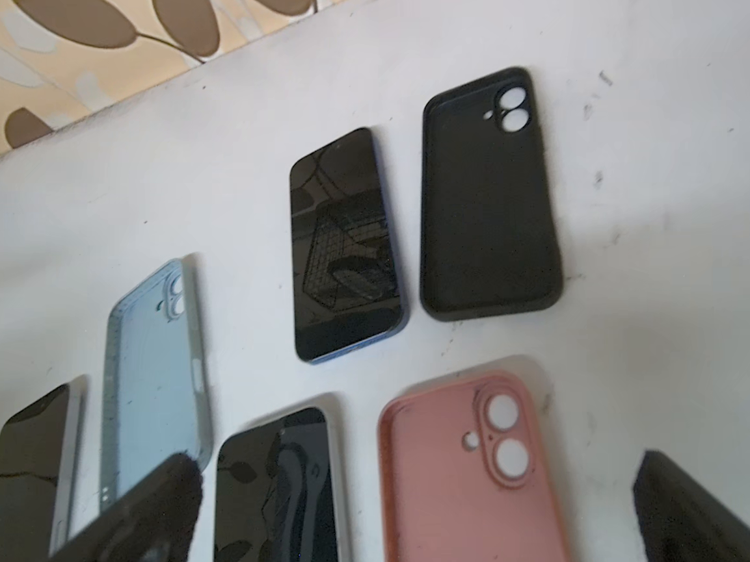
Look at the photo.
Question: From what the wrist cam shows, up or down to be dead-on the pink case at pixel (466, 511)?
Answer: down

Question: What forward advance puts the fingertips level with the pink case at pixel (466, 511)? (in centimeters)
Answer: 5.2 cm

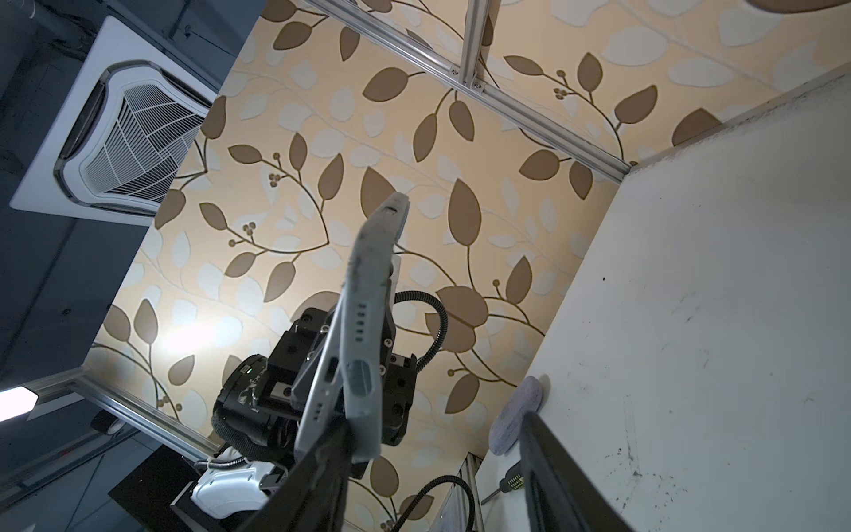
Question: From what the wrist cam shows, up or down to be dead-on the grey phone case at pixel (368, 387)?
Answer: up

